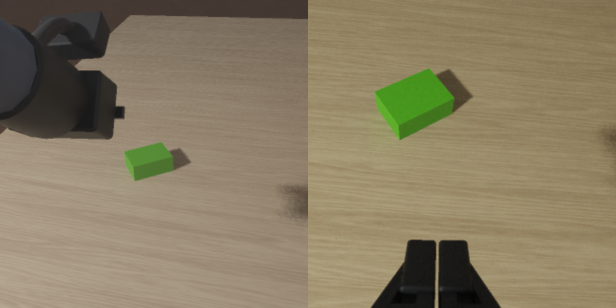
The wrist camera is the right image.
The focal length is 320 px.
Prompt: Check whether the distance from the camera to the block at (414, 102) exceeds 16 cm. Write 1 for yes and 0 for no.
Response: 1

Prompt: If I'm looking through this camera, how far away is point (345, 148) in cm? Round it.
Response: 32 cm

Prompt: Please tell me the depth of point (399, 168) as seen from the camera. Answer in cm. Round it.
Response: 32 cm

